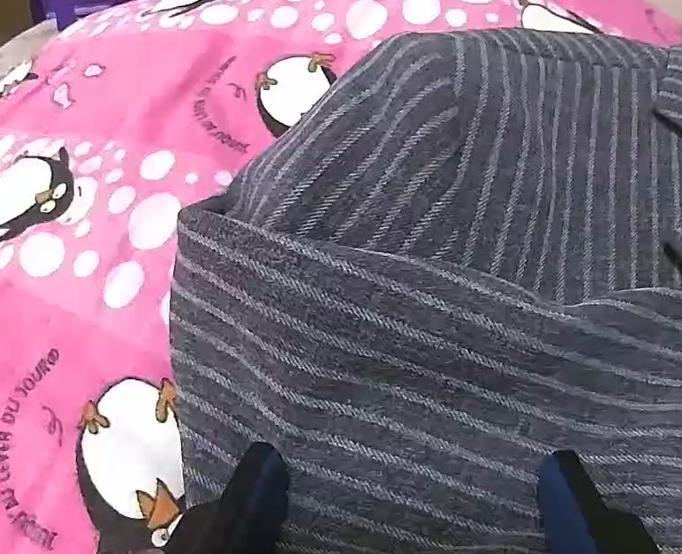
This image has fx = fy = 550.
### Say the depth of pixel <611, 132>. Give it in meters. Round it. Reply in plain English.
Roughly 0.15 m from the viewpoint.

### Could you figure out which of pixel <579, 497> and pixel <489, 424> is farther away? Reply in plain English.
Pixel <489, 424> is the farther one.

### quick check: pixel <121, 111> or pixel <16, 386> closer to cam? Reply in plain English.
That's pixel <16, 386>.

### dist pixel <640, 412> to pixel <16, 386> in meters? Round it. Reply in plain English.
0.16 m

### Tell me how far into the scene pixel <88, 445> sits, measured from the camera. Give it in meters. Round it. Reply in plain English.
Approximately 0.12 m.

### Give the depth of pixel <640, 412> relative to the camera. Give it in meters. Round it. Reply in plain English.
I'd say 0.11 m.

